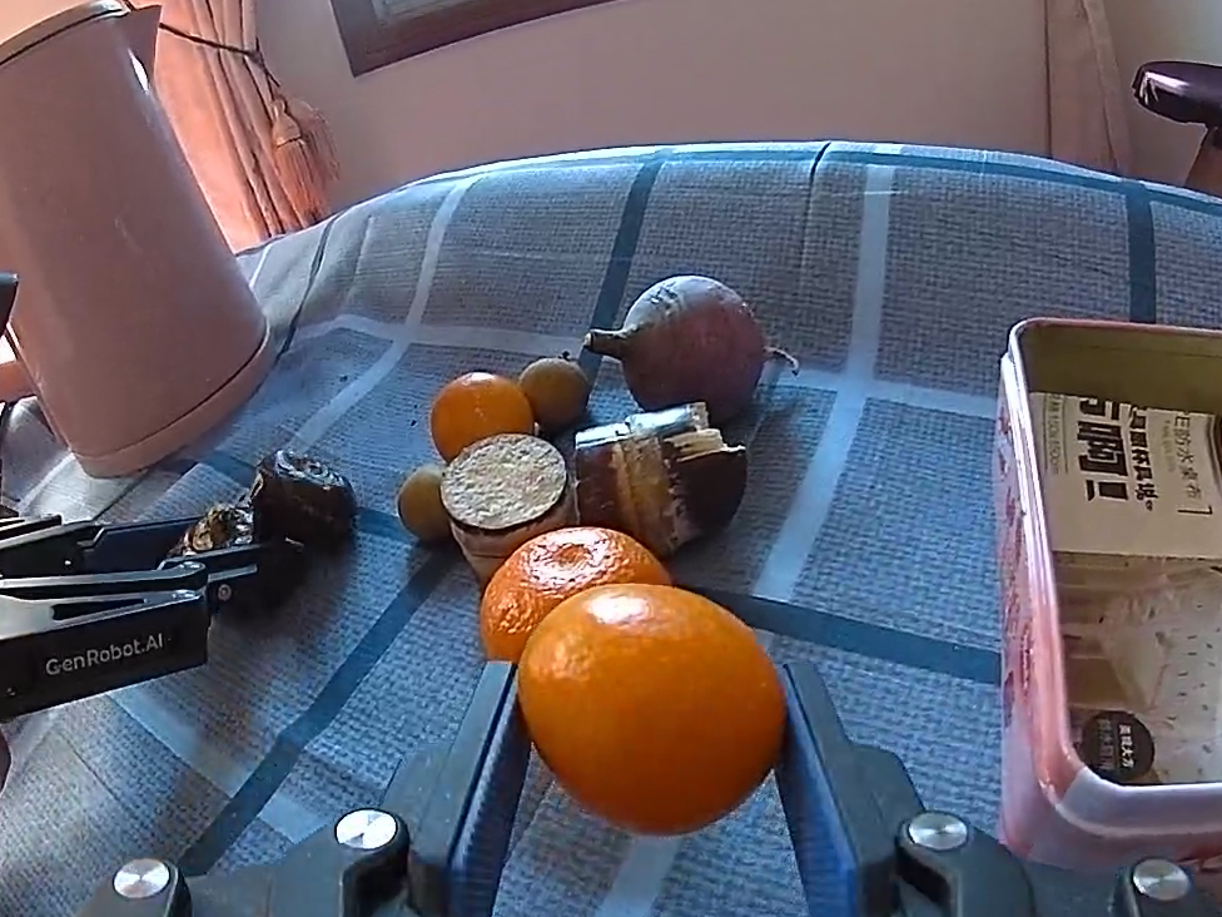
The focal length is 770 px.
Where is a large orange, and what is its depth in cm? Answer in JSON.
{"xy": [645, 693], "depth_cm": 10.1}
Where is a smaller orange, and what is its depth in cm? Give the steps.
Location: (561, 563)
Edges: (481, 621), (637, 542)
Size in pixels = √((637 − 481)² + (621 − 542)²) = 175 px
Real size ≈ 4.1 cm
Depth = focal length × real size ÷ size in pixels = 770 × 4.1 ÷ 175 = 18.0 cm
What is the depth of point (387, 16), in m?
0.94
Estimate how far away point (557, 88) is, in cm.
112.6
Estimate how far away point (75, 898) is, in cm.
15.0
